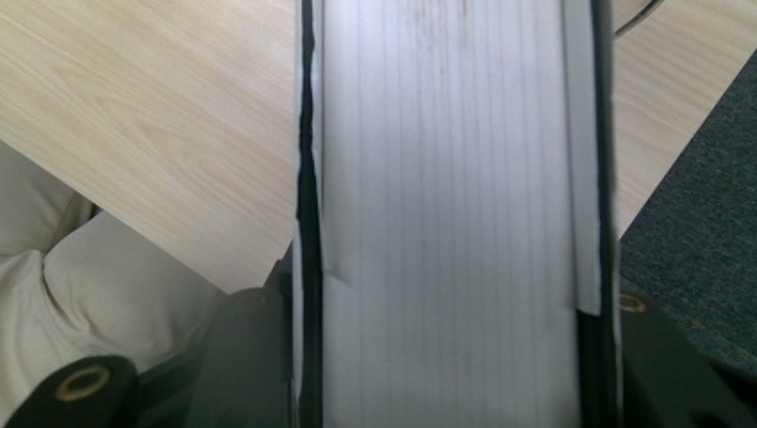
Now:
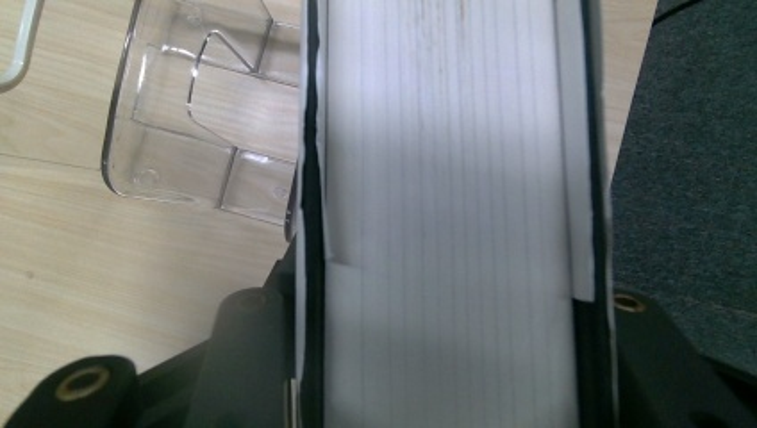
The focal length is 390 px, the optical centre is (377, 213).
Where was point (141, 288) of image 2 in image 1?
[235, 39]
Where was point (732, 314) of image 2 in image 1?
[733, 350]
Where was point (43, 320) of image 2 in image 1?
[134, 42]
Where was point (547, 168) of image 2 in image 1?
moved
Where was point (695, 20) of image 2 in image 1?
out of view
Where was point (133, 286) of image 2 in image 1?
[227, 34]
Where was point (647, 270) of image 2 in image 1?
[665, 281]
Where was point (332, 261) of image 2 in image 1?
moved
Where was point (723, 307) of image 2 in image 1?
[727, 341]
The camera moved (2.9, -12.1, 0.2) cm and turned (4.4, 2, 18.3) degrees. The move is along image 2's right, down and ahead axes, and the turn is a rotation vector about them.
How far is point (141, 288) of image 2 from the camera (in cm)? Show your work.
In image 1: (235, 39)
Lens distortion: small
Corrected for the turn = (235, 39) rotated by (-4.4, -2, -18.3) degrees = (181, 125)
Disparity in y = 125 - 288 = -163 px
Pixels from centre = 125 - 213 = -88 px
Depth = (focal length · move down - pixels from centre · move ahead) / disparity = (390 · (-12.1) - (-88) · 0.2) / (-163) = (-4719 - (-17.6)) / (-163) = -4701.4 / (-163) = 28.8 cm
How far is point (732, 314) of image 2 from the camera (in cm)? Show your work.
In image 1: (733, 350)
Lens distortion: small
Corrected for the turn = (733, 350) rotated by (-4.4, -2, -18.3) degrees = (744, 262)
Disparity in y = 262 - 314 = -52 px
Pixels from centre = 262 - 213 = 49 px
Depth = (focal length · move down - pixels from centre · move ahead) / disparity = (390 · (-12.1) - 49 · 0.2) / (-52) = (-4719 - 9.8) / (-52) = -4728.8 / (-52) = 90.9 cm
